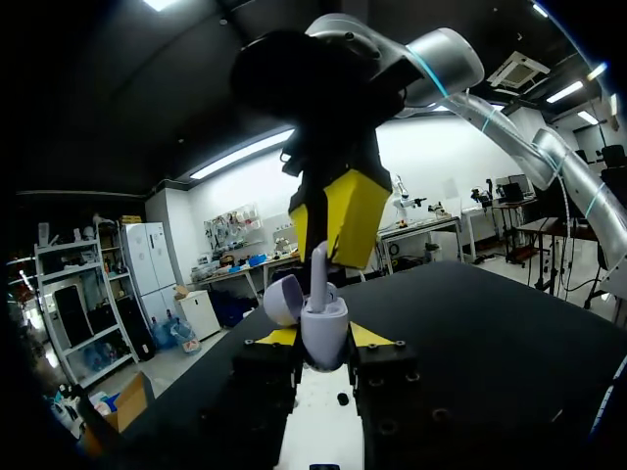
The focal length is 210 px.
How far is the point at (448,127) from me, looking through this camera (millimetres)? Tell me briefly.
Around 2686 millimetres.
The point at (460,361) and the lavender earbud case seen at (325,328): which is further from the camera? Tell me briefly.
I'd go with the point at (460,361).
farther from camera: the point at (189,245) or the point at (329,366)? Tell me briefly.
Farther: the point at (189,245)
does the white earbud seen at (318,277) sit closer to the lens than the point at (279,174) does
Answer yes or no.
yes
